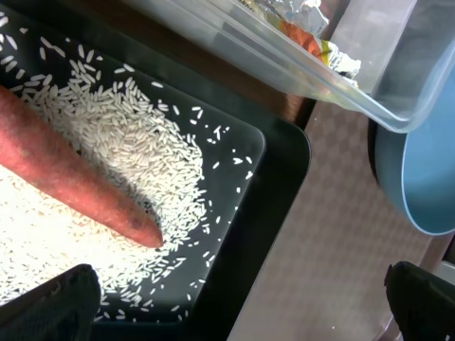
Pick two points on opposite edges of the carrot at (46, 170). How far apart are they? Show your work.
Actual span ≈ 2.6 cm
Edge pixels: (35, 187), (67, 142)
Apparent span = sqrt((67 - 35)^2 + (187 - 142)^2) = 55 px
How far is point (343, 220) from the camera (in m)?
0.299
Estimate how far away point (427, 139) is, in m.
0.323
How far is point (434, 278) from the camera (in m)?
0.079
